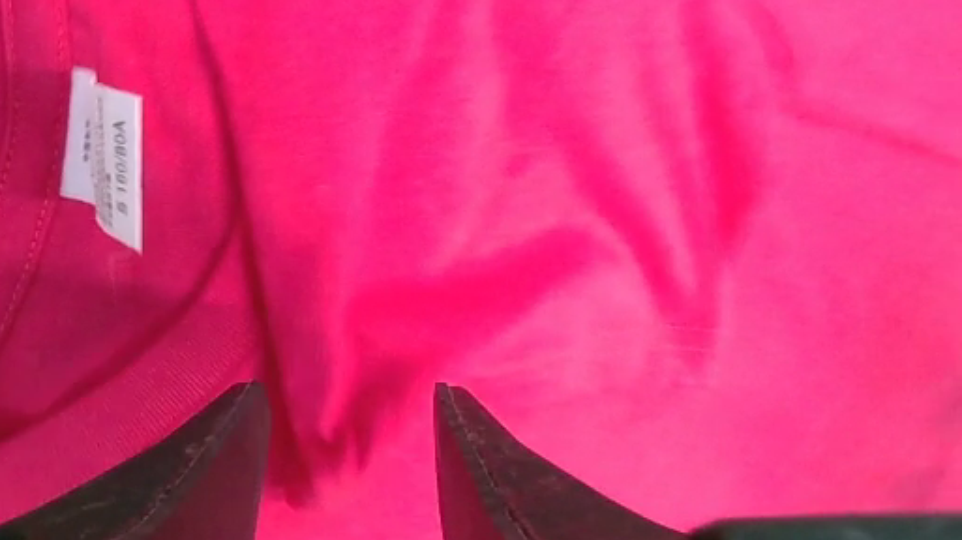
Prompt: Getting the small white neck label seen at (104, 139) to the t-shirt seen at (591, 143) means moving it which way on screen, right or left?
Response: Right

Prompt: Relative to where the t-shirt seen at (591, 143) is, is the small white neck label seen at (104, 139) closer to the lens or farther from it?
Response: Closer

